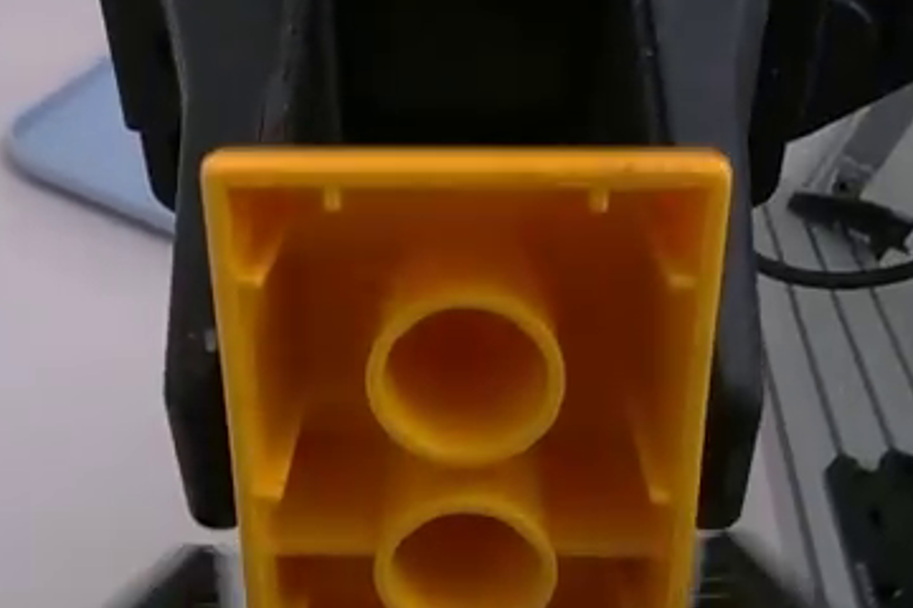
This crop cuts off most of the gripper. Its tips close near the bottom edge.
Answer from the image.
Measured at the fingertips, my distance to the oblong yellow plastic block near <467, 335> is 0.03 m.
